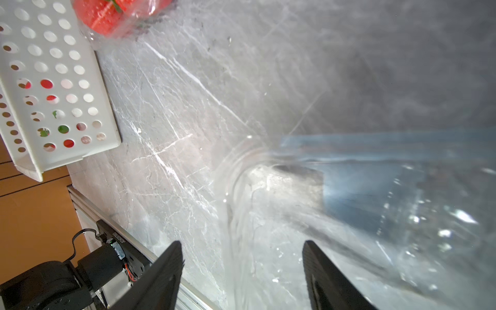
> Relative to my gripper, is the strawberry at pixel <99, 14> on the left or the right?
left
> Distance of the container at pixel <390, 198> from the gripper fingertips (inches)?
3.2 inches
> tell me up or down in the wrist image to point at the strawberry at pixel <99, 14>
up
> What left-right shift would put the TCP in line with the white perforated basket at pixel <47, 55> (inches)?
left by 8.1 inches
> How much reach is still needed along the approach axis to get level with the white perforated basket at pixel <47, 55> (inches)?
5.5 inches
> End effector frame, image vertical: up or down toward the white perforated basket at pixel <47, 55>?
up
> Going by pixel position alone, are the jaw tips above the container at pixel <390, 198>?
no
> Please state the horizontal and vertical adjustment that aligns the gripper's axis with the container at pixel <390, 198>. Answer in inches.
right by 3.0 inches; up by 1.1 inches
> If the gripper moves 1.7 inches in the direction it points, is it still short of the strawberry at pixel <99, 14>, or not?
yes
